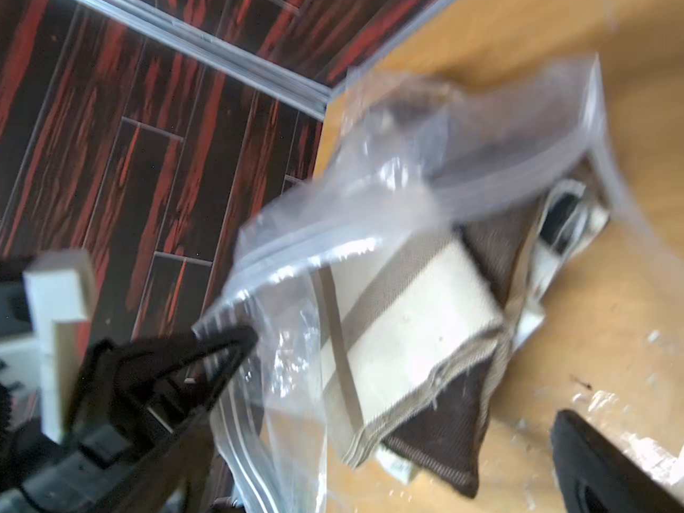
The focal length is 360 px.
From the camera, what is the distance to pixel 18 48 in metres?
0.663

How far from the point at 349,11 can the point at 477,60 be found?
11.85 inches

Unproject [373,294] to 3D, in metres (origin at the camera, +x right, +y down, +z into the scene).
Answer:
(0.028, 0.029, 0.303)

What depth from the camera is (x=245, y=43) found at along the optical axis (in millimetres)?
751

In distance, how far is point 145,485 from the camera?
0.268ft

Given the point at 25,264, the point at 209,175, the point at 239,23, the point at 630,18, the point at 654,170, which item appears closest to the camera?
the point at 25,264

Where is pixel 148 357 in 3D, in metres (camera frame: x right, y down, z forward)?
(-0.118, 0.057, 0.235)

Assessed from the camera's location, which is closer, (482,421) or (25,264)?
(25,264)

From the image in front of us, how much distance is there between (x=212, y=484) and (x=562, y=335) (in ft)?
1.886

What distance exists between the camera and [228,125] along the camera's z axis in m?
0.824

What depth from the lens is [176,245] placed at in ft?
2.571

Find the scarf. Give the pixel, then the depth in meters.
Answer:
(407, 318), 0.268 meters

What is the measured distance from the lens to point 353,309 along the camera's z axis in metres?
0.323

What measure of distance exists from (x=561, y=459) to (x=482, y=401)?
0.157 meters

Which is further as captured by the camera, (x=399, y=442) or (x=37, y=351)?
(x=399, y=442)

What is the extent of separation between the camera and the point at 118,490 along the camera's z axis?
0.257 ft

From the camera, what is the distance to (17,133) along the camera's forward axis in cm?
66.6

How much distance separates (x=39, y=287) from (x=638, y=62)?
40.9 cm
